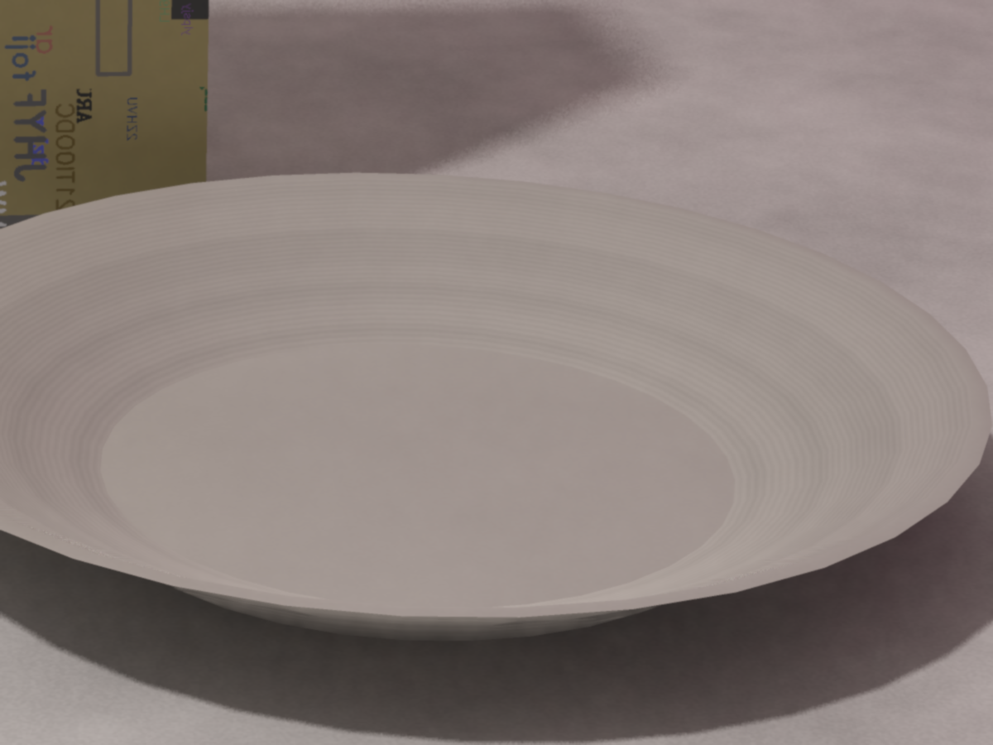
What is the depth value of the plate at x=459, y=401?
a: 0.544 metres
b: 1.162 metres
a
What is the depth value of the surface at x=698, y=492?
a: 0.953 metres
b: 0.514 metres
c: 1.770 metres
b
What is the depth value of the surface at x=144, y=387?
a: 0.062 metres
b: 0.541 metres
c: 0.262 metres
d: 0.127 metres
b
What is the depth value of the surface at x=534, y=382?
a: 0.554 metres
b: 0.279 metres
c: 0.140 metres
a
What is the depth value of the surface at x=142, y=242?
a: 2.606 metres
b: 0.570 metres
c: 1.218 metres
b
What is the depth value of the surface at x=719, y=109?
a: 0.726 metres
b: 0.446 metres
a
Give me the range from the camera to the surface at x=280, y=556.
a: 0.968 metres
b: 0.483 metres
b
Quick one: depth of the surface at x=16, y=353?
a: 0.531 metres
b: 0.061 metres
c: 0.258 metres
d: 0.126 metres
a
